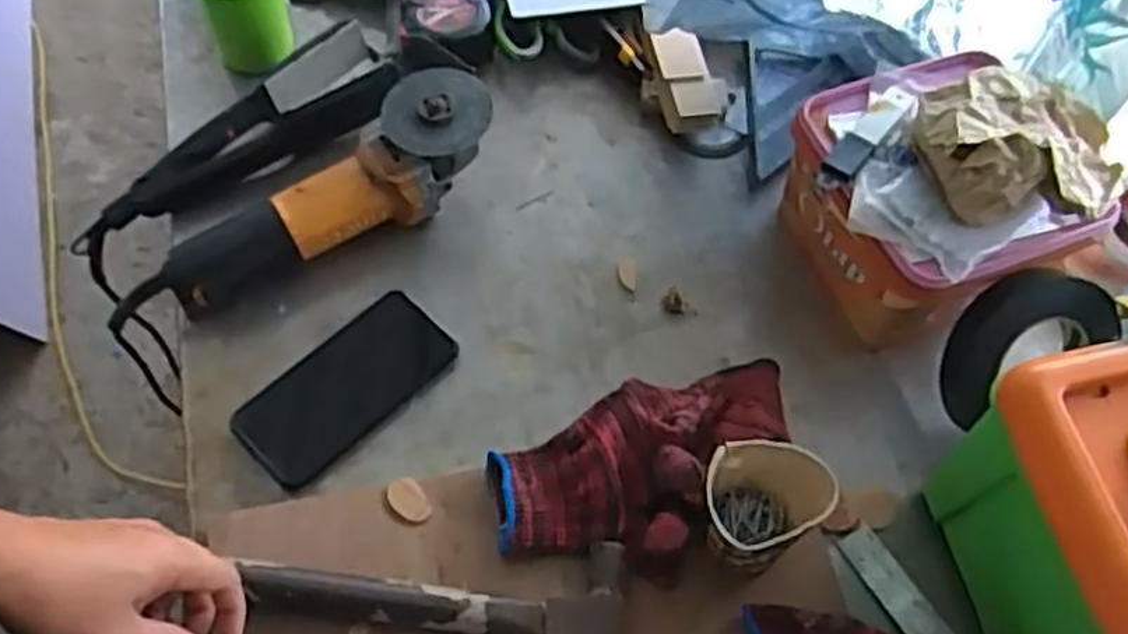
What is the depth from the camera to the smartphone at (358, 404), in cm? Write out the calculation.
Edges: (256, 462), (430, 317)
Physical size parallel to the image plane ≈ 17.3 cm
Apparent size = √((430 - 256)² + (462 - 317)²) = 226 px
Focal length ≈ 980 px
Depth = focal length × physical size / apparent size = 980 × 17.3 / 226 = 75.0 cm
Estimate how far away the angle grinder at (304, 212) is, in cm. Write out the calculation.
Edges: (126, 347), (482, 84)
Physical size parallel to the image plane ≈ 36.1 cm
Apparent size = √((482 - 126)² + (347 - 84)²) = 443 px
Depth = focal length × physical size / apparent size = 980 × 36.1 / 443 = 79.9 cm
